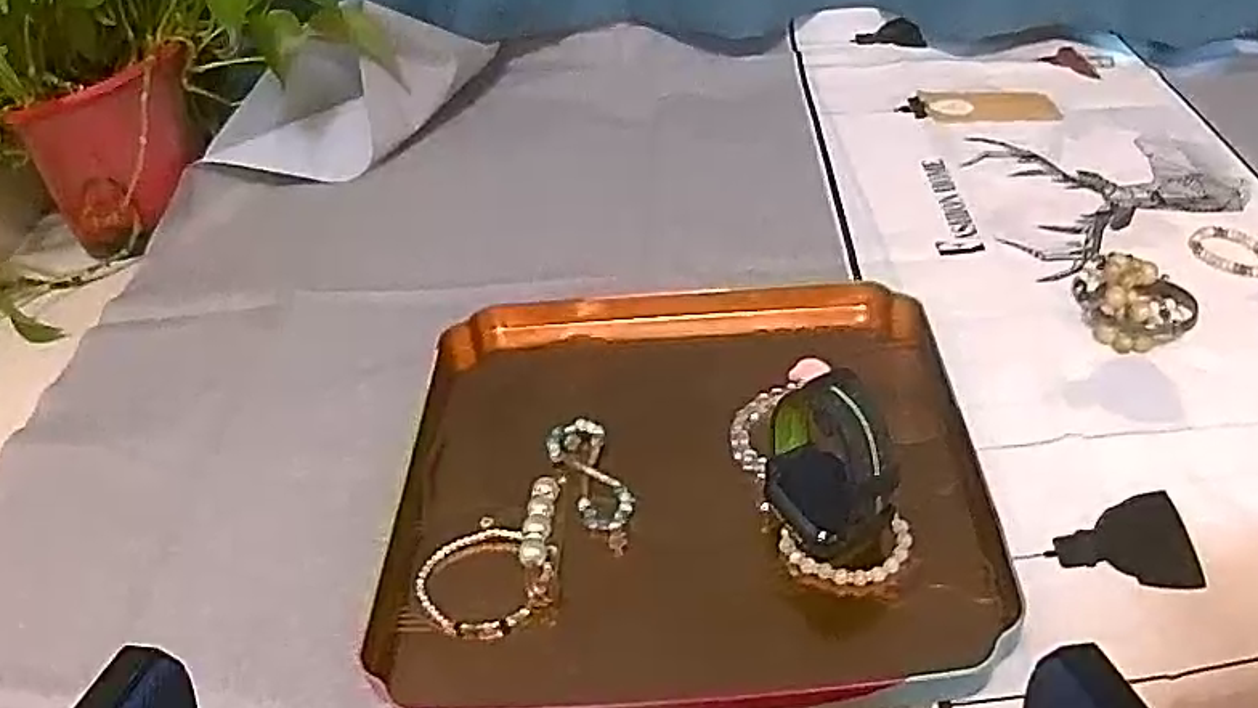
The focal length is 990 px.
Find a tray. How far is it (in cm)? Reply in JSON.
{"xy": [692, 623], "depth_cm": 37.2}
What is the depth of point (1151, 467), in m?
0.397
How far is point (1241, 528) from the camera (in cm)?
35.9
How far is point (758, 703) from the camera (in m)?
0.325
